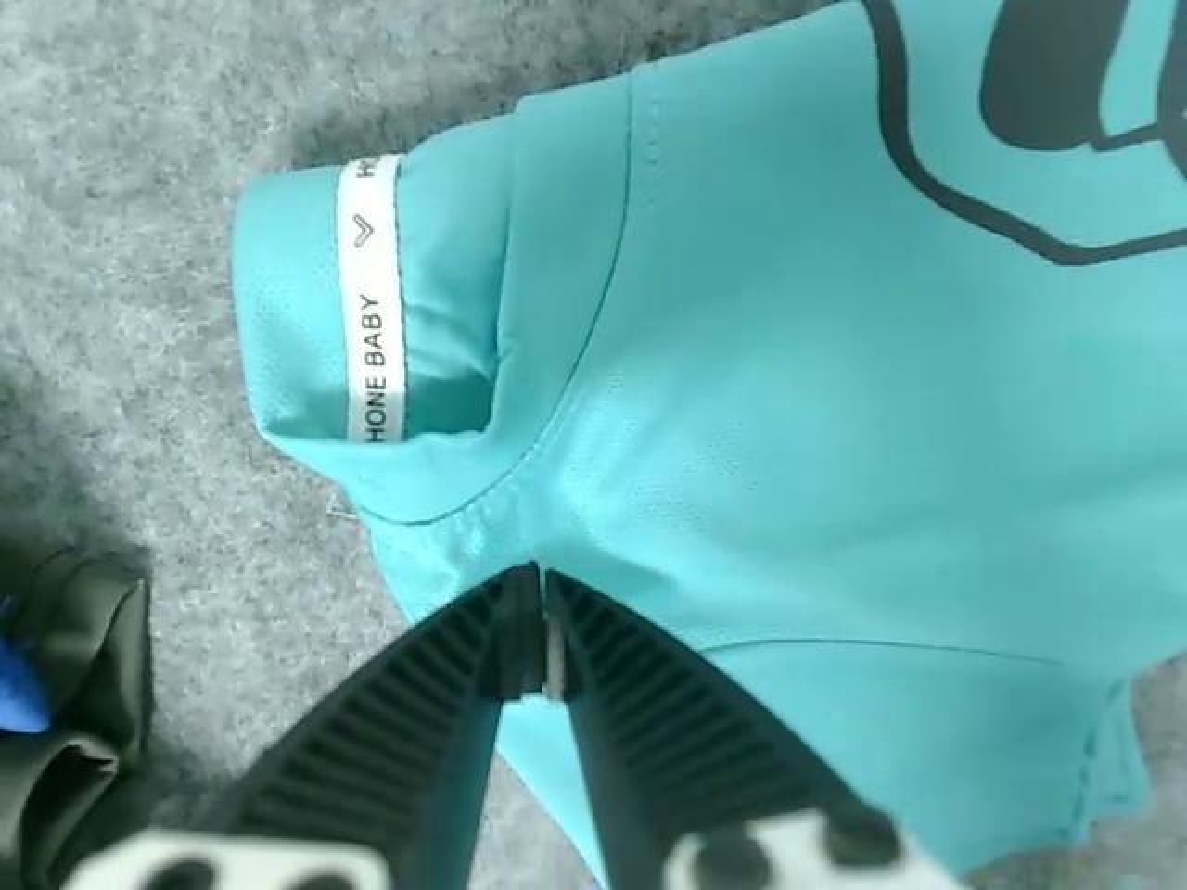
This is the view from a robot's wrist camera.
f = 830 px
(1) Compute the real length of the white label strip at (371, 297). Reply in plain English.
Solution: Along its longest axis, the white label strip at (371, 297) measures 1.9 in.
(2) How far do you reckon the white label strip at (371, 297) is from the teal cloth at (835, 408)? Reply in plain English.
Solution: The direct distance between the white label strip at (371, 297) and the teal cloth at (835, 408) works out to 3.4 in.
